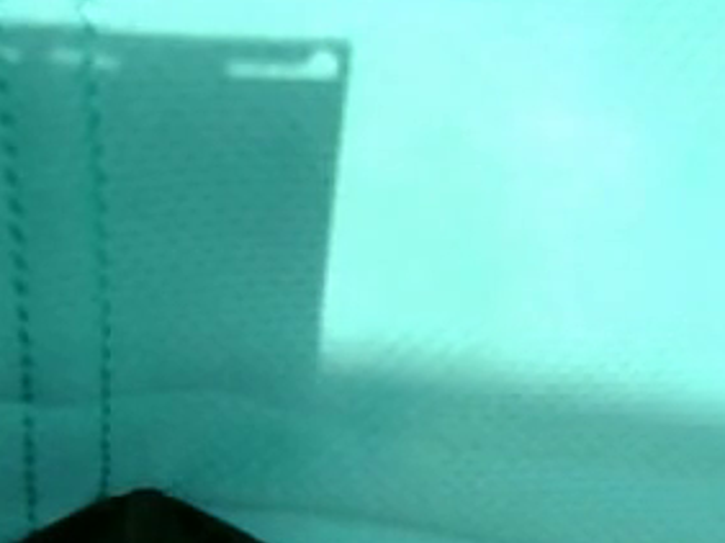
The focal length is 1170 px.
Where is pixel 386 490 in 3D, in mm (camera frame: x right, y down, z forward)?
(3, 25, 135)

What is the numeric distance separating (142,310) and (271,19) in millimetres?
32

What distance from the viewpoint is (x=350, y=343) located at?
0.414ft

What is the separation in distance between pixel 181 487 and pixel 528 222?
0.154ft

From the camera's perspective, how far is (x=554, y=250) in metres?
0.13

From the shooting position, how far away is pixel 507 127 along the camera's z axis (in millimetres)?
121

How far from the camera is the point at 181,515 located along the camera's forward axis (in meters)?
0.12

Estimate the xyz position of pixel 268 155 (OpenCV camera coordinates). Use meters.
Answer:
(-0.009, -0.011, 0.116)

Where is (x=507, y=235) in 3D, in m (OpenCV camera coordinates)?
(0.015, -0.004, 0.125)

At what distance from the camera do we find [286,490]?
0.433 ft

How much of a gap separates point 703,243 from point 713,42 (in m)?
0.02

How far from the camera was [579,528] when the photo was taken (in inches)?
5.58

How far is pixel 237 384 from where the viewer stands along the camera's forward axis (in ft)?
0.41

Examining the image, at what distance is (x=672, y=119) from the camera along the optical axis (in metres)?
0.12

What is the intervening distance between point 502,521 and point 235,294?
44mm

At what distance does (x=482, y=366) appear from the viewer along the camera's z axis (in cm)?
13.0
